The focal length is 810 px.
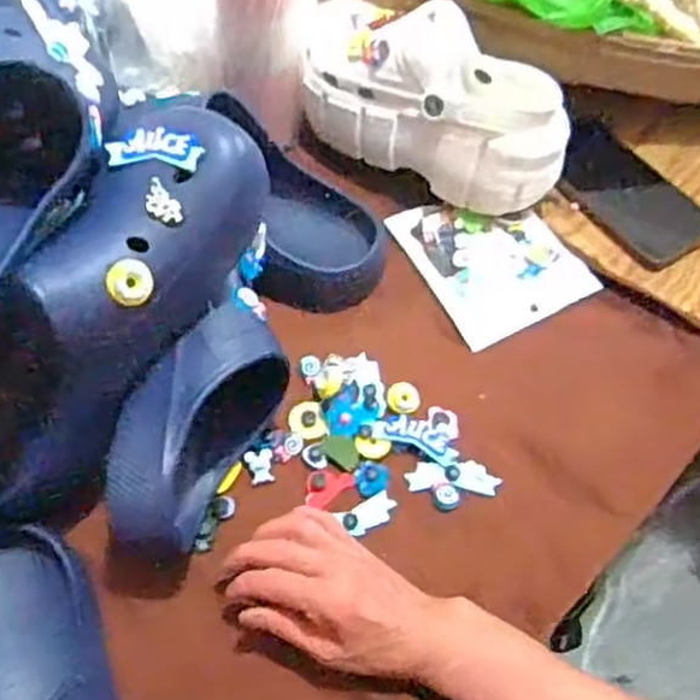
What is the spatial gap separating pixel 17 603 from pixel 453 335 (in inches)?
14.34

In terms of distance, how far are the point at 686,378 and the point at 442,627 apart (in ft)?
0.94

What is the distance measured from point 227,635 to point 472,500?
192 millimetres

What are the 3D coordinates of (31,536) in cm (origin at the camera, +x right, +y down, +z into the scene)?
(-20.1, 11.8, 49.4)

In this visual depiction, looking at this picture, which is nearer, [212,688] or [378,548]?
[212,688]

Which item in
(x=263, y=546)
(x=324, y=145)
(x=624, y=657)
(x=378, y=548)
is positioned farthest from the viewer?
(x=624, y=657)

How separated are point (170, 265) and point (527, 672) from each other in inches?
12.48

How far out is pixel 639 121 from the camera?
0.77 meters

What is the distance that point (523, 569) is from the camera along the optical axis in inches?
21.48

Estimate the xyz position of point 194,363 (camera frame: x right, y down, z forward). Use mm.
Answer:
(-98, 10, 510)

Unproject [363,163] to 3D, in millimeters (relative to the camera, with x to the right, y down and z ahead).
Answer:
(10, -156, 719)

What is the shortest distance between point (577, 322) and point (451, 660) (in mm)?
296

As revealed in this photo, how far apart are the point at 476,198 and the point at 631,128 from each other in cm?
20.3

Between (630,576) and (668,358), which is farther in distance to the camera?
(630,576)

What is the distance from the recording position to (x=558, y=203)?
0.71m

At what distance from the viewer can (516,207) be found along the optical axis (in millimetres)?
658

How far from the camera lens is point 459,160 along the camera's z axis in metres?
0.65

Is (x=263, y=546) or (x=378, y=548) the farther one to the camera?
(x=378, y=548)

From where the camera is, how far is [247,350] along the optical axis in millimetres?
523

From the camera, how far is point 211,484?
0.55 metres

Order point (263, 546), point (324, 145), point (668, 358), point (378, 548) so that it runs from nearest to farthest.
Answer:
point (263, 546)
point (378, 548)
point (668, 358)
point (324, 145)

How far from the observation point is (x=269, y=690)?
493 mm

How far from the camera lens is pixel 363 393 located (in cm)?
59.9
